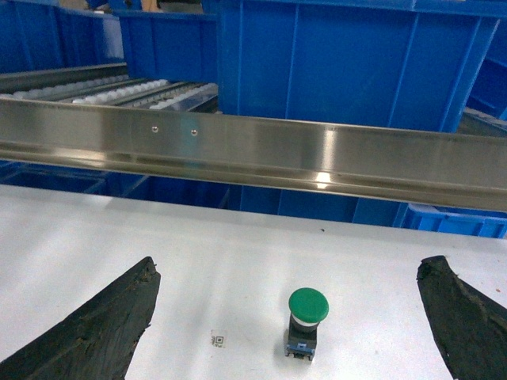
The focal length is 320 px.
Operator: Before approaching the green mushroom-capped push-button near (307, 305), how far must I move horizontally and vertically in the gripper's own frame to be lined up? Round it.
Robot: Right: 4 cm / down: 17 cm.
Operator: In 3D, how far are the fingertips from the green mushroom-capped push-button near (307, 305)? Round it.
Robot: About 21 cm.
